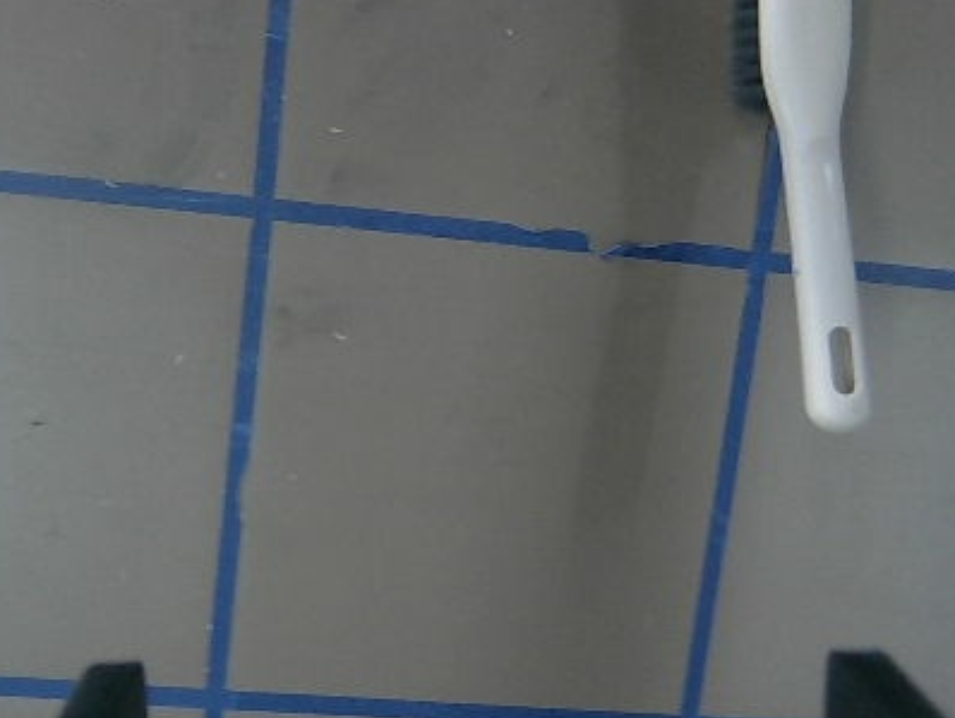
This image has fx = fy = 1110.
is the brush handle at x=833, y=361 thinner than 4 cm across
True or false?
true
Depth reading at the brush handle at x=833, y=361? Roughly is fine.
47 cm
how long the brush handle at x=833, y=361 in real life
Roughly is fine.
12 cm
